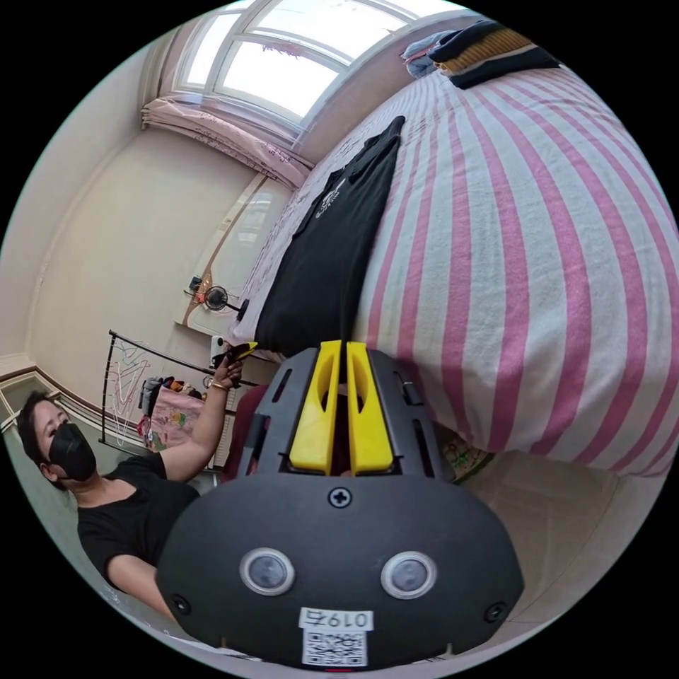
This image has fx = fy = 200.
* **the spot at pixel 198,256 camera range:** 1.69 m
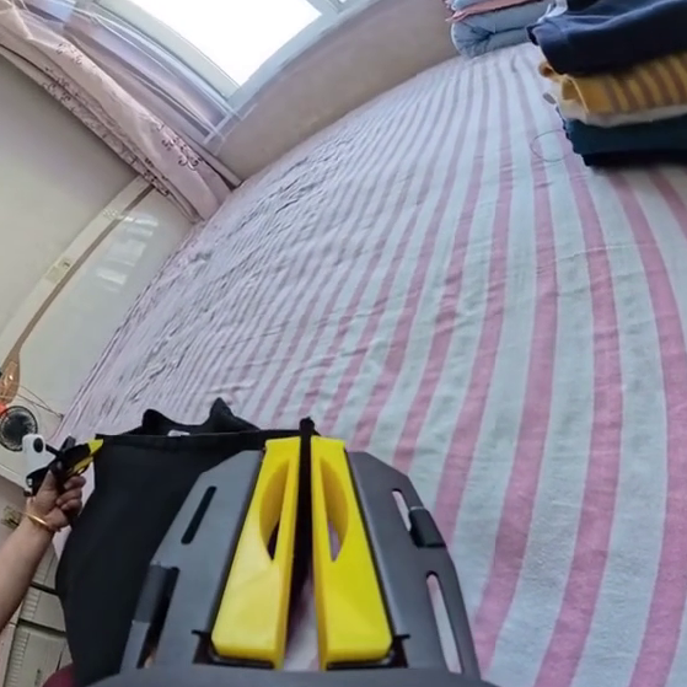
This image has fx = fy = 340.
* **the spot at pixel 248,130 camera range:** 1.96 m
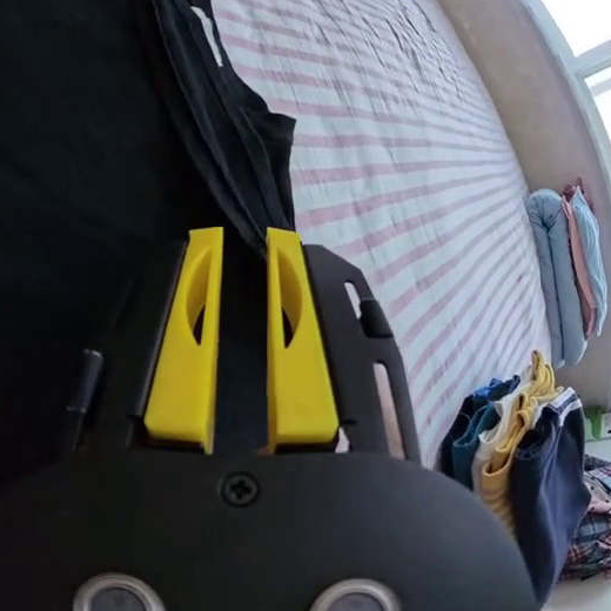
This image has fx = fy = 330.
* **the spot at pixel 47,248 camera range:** 0.14 m
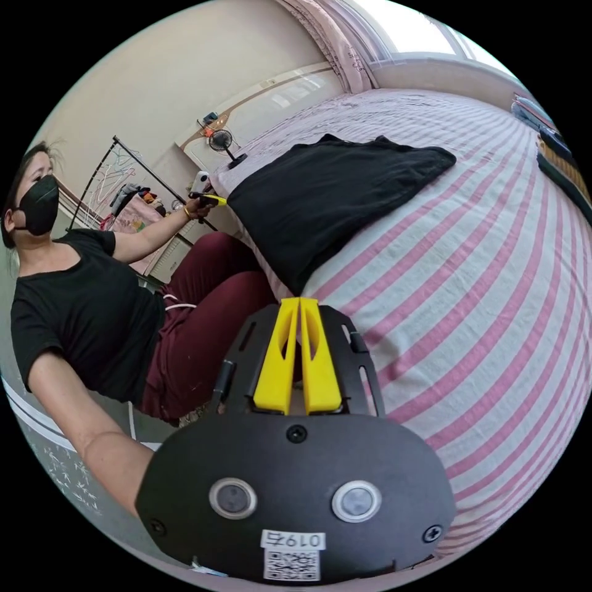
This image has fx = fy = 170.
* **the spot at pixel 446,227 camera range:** 0.16 m
